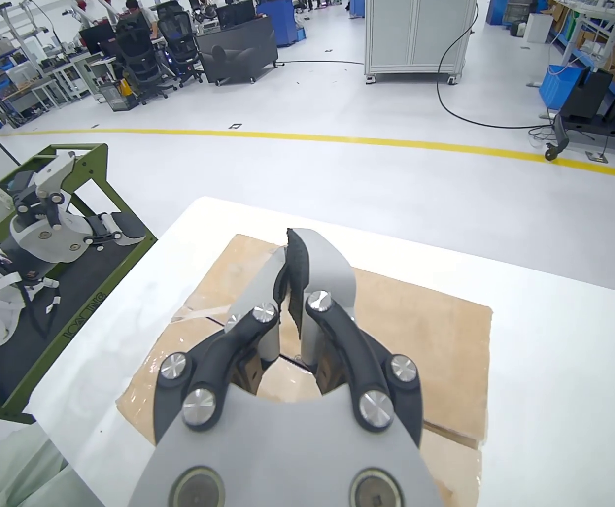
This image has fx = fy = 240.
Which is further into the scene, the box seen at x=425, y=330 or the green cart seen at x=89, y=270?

green cart

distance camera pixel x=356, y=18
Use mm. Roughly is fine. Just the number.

4980

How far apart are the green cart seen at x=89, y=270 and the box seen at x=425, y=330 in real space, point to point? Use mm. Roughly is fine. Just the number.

1028

